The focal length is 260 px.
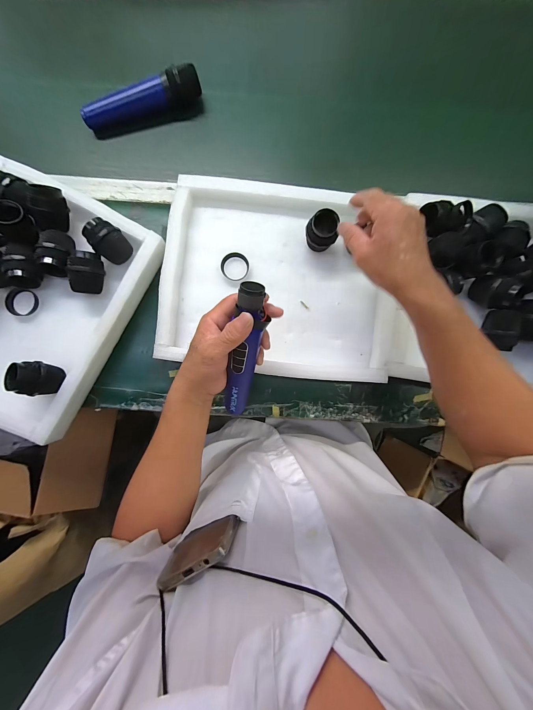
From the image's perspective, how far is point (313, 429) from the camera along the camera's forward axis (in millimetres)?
492

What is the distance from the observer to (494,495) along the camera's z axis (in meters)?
0.25

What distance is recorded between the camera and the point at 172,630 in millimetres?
202

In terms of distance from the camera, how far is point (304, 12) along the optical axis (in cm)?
51.3

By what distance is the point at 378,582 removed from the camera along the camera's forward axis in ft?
0.64

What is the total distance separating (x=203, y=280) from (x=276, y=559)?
369 mm

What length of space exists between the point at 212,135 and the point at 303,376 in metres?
0.47

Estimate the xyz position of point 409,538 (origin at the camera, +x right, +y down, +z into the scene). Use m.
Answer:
(0.119, 0.153, 0.218)

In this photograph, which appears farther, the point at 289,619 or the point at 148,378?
the point at 148,378

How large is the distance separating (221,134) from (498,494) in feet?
2.16

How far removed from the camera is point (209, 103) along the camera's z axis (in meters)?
0.49

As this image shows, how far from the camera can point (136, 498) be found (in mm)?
313

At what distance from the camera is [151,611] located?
0.22m

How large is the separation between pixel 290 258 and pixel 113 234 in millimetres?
269

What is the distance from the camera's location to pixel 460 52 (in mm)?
524

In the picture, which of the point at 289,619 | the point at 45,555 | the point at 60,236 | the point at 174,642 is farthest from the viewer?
the point at 45,555

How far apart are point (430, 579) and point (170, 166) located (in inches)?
25.20

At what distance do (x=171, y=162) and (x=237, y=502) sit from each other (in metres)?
0.56

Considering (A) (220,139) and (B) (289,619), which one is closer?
(B) (289,619)

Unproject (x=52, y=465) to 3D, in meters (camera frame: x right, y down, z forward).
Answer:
(-0.500, 0.258, 0.610)

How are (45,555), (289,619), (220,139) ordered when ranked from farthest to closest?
(45,555), (220,139), (289,619)

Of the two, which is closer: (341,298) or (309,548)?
(309,548)

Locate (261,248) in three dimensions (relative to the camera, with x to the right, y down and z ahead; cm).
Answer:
(-0.9, -17.2, 42.2)
